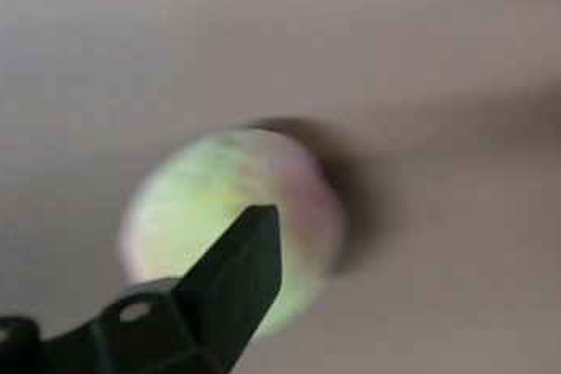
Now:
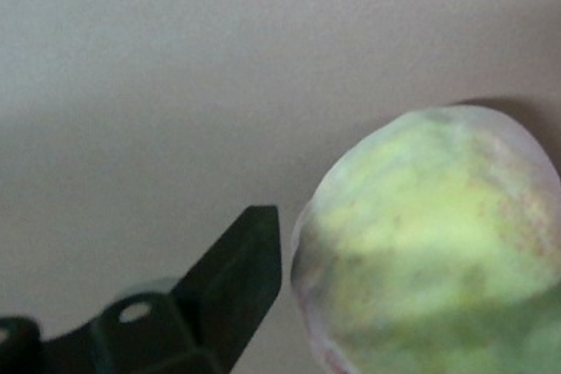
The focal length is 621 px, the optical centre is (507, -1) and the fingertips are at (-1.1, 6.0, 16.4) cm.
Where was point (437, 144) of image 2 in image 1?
[217, 164]
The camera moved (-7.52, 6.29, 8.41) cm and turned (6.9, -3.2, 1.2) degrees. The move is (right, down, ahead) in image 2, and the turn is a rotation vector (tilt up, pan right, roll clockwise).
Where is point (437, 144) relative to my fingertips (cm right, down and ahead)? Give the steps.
Same point in image 1: (217, 164)
Lens distortion: small
With the camera's turn undone = (217, 164) rotated by (-6.9, 3.2, -1.2) degrees = (252, 248)
Disparity in x = 252 − 437 = -185 px
Pixels from centre = 252 − 507 = -255 px
Depth = (focal length × move right − pixels from centre × move ahead) / disparity = (621 × (-7.52) − (-255) × 8.41) / (-185) = (-4669.92 − (-2144.55)) / (-185) = -2525.37 / (-185) = 13.7 cm
Right of the camera = (x − centre x) × depth / focal length = (437 − 507) × 13.7 / 621 = -1.5 cm
Down from the camera = (y − centre y) × depth / focal length = (144 − (-1)) × 13.7 / 621 = 3.2 cm
Offset = (right, down, depth) − fingertips = (-1.5, 3.2, 13.7) − (-1.1, 6.0, 16.4) = (-0.4, -2.8, -2.7) cm
Between the fingers? no
